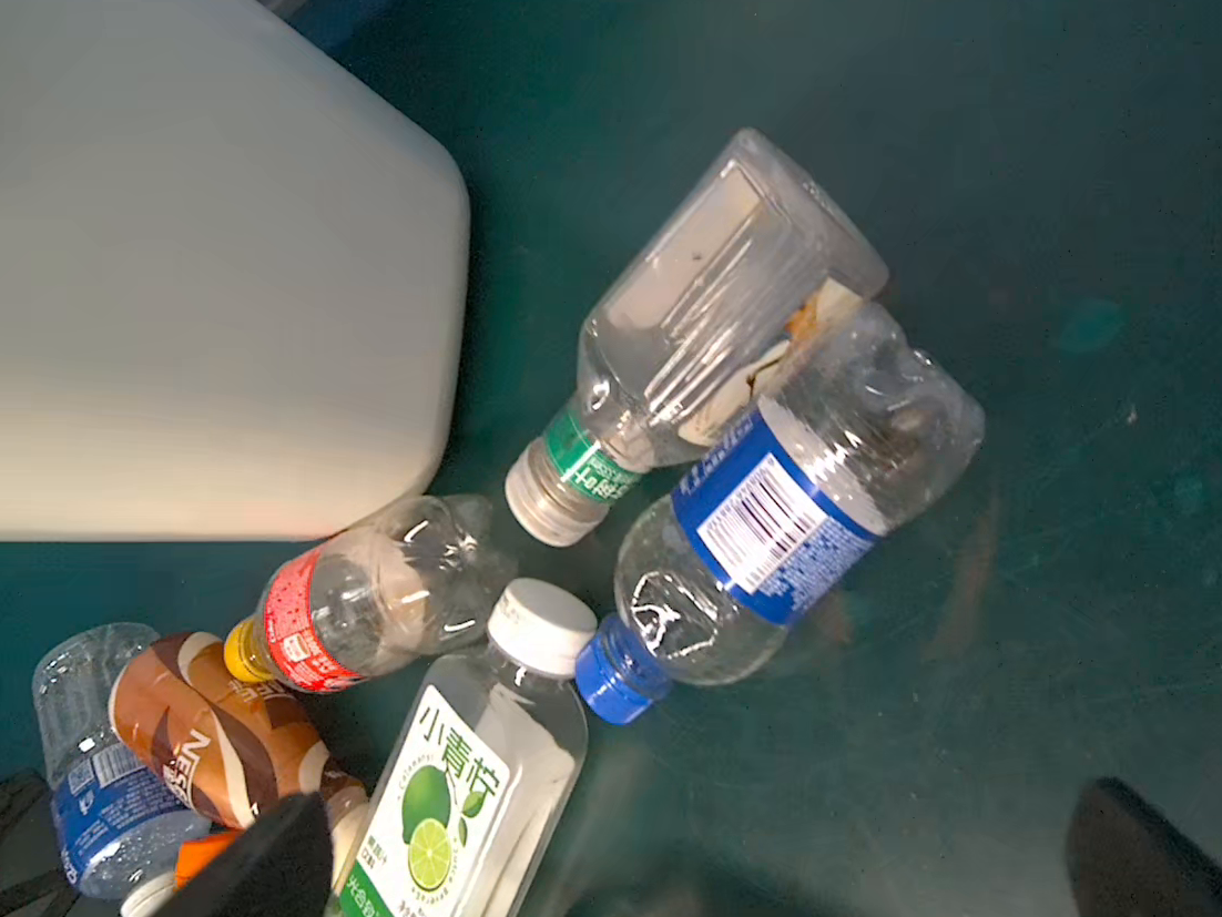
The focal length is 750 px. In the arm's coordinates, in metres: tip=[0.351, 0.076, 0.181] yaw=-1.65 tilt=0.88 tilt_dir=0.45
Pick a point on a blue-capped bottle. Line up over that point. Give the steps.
Blue-capped bottle: at (858, 442)
Going straight down, the gripper lands at: (948, 698)
Gap right in the picture ~ -0.005 m
Gap up in the picture ~ 0.067 m
Picture right, in the arm's axes = (cos(yaw), sin(yaw)) = (cos(-1.65), sin(-1.65)) = (-0.079, -0.997)
Picture up, in the arm's axes = (-sin(yaw), cos(yaw)) = (0.997, -0.079)
Move = gap right * picture right + gap up * picture up = -0.005 * (-0.079, -0.997) + 0.067 * (0.997, -0.079) = (0.067, 0.000) m
Goal = tip + move = (0.351, 0.076) + (0.067, 0.000) = (0.418, 0.076) m
Length of the move = sqrt(0.067**2 + 0.000**2) = 0.067 m
Lined up already (within 0.02 m)? 0.067 >= 0.02, so no
